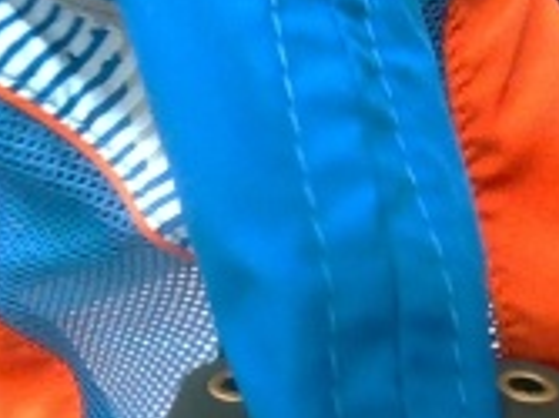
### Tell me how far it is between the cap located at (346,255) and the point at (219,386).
Just about 2.4 centimeters.

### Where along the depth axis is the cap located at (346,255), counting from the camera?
Maybe 6.8 centimeters.

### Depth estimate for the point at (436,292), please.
It's about 6.9 centimeters away.

